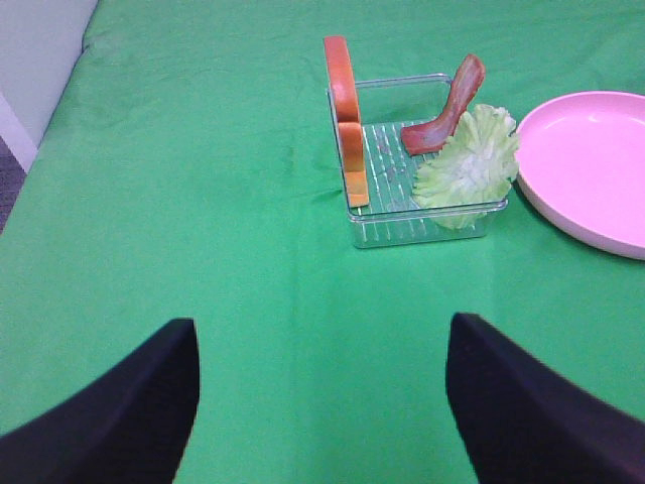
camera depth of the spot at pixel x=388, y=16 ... 70.8 cm
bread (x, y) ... x=345, y=116
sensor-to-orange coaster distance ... no orange coaster in view
